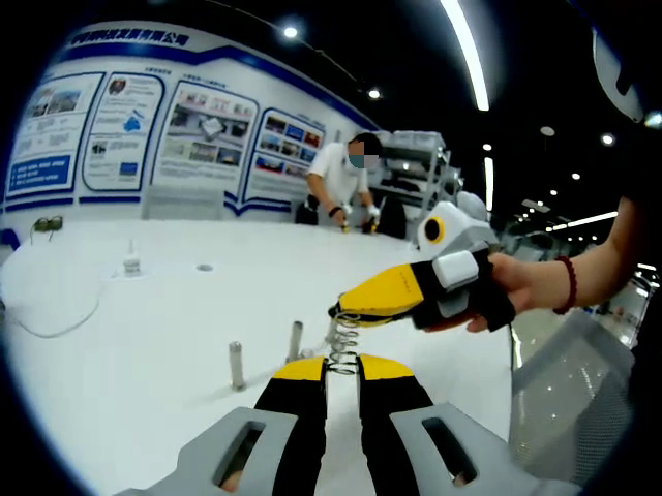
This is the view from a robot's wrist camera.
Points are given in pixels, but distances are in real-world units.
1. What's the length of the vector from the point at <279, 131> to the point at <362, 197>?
Roughly 1.33 m
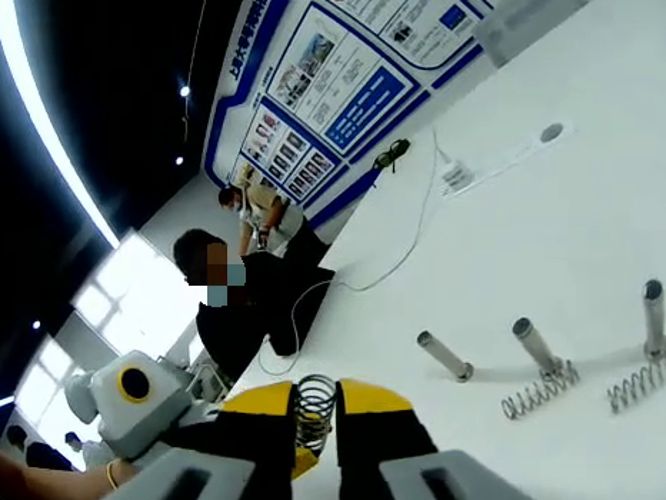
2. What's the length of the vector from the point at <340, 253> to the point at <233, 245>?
Roughly 4.29 m
